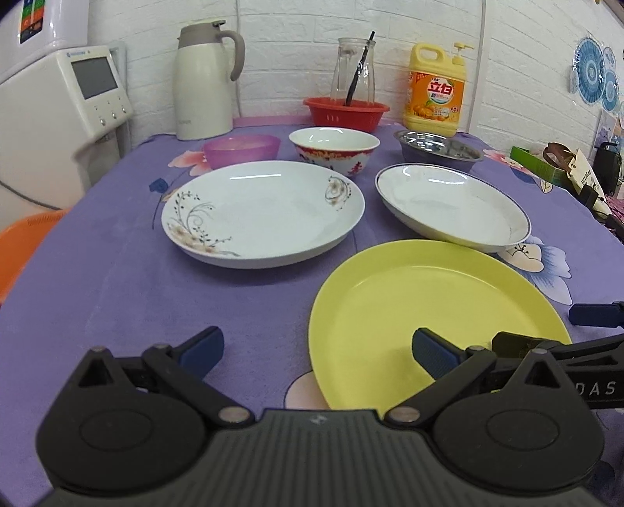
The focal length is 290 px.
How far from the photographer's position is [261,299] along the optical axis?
7.55 inches

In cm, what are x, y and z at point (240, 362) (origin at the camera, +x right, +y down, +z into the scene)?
(-4.6, 5.9, 15.3)

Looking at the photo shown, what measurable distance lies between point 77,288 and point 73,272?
2.8cm

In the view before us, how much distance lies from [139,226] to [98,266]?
0.068m

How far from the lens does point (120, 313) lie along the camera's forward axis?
0.555 feet

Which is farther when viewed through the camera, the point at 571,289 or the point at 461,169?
the point at 461,169

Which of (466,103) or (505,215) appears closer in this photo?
(505,215)

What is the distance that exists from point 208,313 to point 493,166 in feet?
1.770

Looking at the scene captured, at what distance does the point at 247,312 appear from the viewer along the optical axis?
182mm

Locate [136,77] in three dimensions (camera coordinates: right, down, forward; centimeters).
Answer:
(-45.5, -44.7, 49.8)

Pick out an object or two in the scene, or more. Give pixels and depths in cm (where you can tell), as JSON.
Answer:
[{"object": "cream thermos jug", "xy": [203, 82], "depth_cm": 45.8}, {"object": "white countertop appliance", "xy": [59, 106]}, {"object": "purple floral cloth", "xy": [117, 280], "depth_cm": 19.4}, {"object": "white-painted brick wall", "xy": [296, 24], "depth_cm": 51.5}]

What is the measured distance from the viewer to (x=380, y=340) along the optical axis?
0.167 m

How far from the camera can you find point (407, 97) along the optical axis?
0.610 metres

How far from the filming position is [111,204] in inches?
11.57

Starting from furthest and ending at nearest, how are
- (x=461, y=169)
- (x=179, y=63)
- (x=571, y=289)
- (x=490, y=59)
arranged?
(x=490, y=59), (x=179, y=63), (x=461, y=169), (x=571, y=289)

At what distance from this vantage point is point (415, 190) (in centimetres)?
32.2

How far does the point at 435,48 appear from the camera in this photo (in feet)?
1.698

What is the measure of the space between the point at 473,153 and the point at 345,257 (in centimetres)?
32.4
